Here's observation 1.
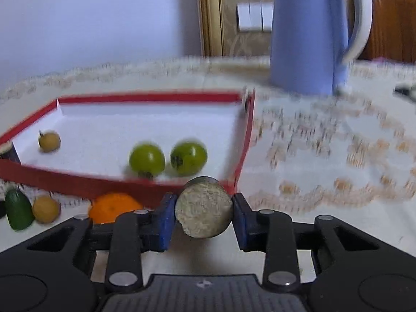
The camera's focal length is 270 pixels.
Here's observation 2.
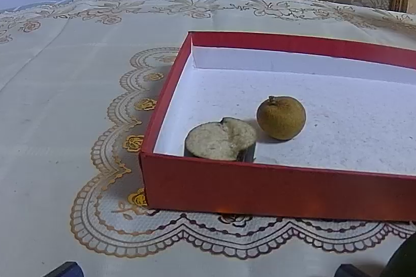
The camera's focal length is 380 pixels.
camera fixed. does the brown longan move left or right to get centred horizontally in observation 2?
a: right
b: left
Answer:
b
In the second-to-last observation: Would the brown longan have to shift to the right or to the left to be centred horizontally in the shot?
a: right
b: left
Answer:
a
